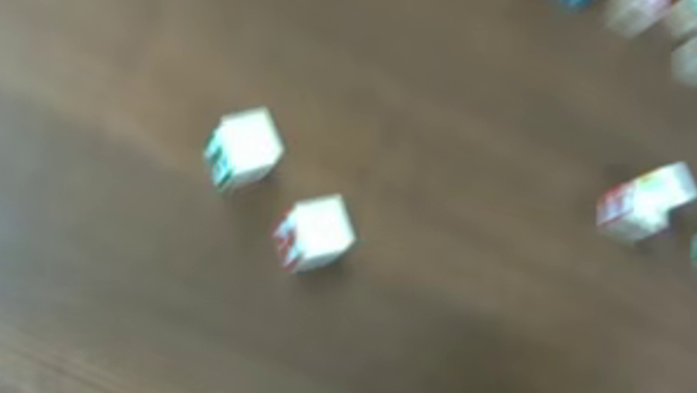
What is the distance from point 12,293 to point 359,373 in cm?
19.2

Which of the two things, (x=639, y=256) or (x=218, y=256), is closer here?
(x=218, y=256)

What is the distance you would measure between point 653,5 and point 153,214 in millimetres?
459

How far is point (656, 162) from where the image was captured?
0.609m

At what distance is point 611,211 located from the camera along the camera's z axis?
22.06 inches

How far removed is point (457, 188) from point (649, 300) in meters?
0.166

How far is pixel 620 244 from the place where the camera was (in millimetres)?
561

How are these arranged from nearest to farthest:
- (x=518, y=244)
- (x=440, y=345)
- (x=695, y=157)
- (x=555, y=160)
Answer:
(x=440, y=345) → (x=518, y=244) → (x=555, y=160) → (x=695, y=157)

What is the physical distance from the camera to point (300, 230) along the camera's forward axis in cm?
41.8

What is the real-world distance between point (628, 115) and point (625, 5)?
0.359ft

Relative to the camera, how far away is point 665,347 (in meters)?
0.544

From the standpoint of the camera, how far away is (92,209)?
40.0 centimetres

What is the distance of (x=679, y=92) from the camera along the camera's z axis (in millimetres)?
654

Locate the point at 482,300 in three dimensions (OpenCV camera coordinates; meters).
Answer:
(0.084, 0.066, 0.490)

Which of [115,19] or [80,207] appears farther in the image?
[115,19]

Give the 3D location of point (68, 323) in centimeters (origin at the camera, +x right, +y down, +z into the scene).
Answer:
(-14.0, 6.4, 37.4)

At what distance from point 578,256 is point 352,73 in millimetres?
202

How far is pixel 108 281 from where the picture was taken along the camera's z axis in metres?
0.390

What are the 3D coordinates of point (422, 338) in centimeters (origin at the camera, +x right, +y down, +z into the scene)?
(4.3, 8.4, 46.1)

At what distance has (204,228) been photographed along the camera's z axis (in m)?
0.425

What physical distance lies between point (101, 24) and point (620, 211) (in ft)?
1.233

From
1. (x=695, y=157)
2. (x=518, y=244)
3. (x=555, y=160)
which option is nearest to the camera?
(x=518, y=244)

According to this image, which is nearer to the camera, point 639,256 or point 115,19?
point 115,19
